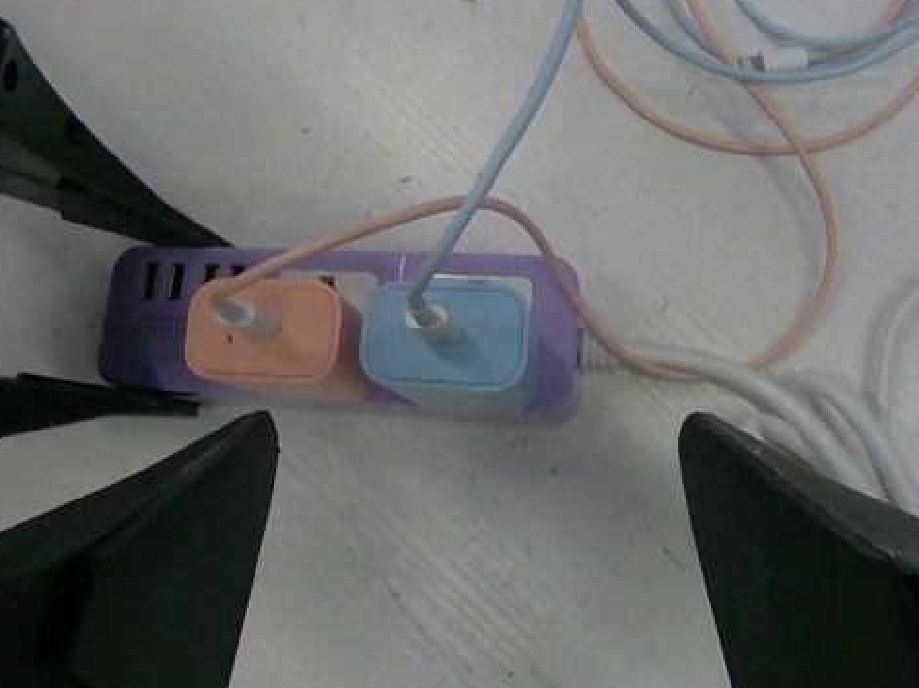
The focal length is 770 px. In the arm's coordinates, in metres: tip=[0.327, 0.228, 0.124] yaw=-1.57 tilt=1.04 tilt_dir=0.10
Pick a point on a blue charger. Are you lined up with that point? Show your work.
Blue charger: pixel (488, 372)
Where the gripper would land, going straight down: (537, 444)
Offset right in the image: about -0.002 m
Offset up in the image: about 0.014 m
Image right, in the arm's axes = (cos(yaw), sin(yaw)) = (cos(-1.57), sin(-1.57)) = (0.001, -1.000)
Image up, in the arm's axes = (-sin(yaw), cos(yaw)) = (1.000, 0.001)
Move = offset right * image right + offset up * image up = -0.002 * (0.001, -1.000) + 0.014 * (1.000, 0.001) = (0.014, 0.002) m
New position = tip + move = (0.327, 0.228) + (0.014, 0.002) = (0.341, 0.230) m
Length of the move = sqrt(0.014^2 + 0.002^2) = 0.014 m
Lined up (within 0.02 m)? 0.014 < 0.02, so yes
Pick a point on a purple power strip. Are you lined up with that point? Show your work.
Purple power strip: pixel (154, 280)
Where the gripper would land, going straight down: (537, 444)
Offset right in the image: about -0.123 m
Offset up in the image: about 0.053 m
Image right, in the arm's axes = (cos(yaw), sin(yaw)) = (cos(-1.57), sin(-1.57)) = (0.001, -1.000)
Image up, in the arm's axes = (-sin(yaw), cos(yaw)) = (1.000, 0.001)
Move = offset right * image right + offset up * image up = -0.123 * (0.001, -1.000) + 0.053 * (1.000, 0.001) = (0.053, 0.123) m
New position = tip + move = (0.327, 0.228) + (0.053, 0.123) = (0.380, 0.351) m
Length of the move = sqrt(0.053^2 + 0.123^2) = 0.134 m
Lined up (within 0.02 m)? 0.134 >= 0.02, so no
